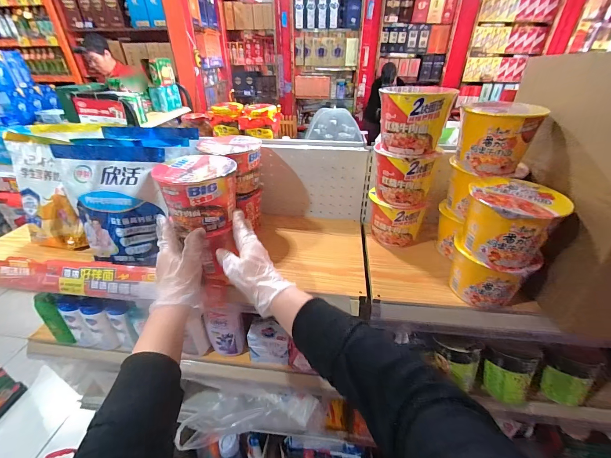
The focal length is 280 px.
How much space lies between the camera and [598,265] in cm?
41.2

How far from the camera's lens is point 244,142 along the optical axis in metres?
0.67

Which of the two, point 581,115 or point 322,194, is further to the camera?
point 322,194

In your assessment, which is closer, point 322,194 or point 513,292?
point 513,292

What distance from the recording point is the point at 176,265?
0.46 metres

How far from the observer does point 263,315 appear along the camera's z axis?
42.9cm

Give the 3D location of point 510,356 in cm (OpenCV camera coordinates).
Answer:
(44.1, 27.4, 61.1)

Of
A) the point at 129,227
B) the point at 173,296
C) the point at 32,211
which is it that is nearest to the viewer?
the point at 173,296

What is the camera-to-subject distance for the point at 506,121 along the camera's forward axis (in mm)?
454

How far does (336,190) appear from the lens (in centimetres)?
75.0

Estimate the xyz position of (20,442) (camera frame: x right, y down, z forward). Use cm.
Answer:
(-142.2, 106.5, 141.7)

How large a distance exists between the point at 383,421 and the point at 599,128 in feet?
1.64

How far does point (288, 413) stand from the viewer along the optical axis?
0.74 metres

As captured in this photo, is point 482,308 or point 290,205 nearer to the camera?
point 482,308

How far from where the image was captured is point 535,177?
20.07 inches

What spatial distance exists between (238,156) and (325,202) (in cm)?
27.5

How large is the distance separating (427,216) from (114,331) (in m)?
0.85

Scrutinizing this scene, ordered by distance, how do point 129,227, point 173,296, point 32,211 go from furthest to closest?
point 32,211 → point 129,227 → point 173,296

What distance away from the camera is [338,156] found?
70.5cm

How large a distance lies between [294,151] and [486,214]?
44.9cm

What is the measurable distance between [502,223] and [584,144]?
18.8 cm

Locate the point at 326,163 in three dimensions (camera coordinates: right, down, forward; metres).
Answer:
(0.053, -0.165, 0.718)

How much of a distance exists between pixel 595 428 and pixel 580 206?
735 millimetres
